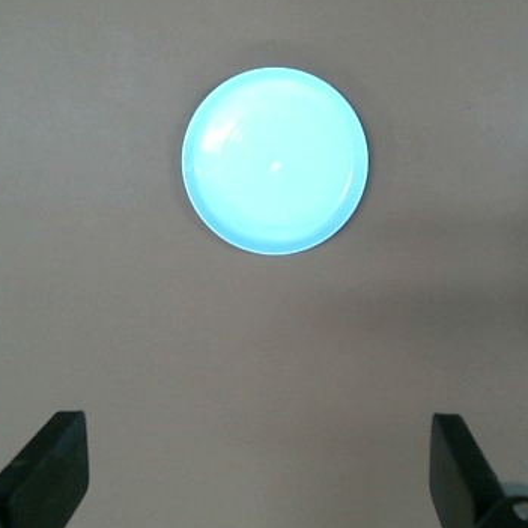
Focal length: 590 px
Under 21 cm from my fingertips to the blue plate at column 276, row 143?
Answer:
No.
